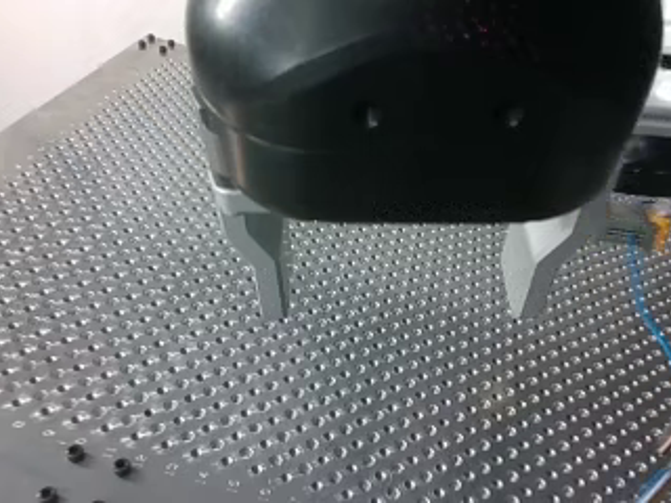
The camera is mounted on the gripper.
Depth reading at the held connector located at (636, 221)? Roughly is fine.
approx. 51cm
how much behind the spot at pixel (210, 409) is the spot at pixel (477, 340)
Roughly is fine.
approx. 11cm
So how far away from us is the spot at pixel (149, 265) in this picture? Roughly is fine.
approx. 55cm
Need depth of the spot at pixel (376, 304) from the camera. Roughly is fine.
approx. 56cm
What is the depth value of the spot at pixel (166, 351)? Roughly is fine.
approx. 47cm
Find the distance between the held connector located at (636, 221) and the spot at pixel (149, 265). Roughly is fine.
approx. 40cm
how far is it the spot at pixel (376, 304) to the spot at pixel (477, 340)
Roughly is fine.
approx. 9cm
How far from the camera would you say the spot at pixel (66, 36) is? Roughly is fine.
approx. 148cm
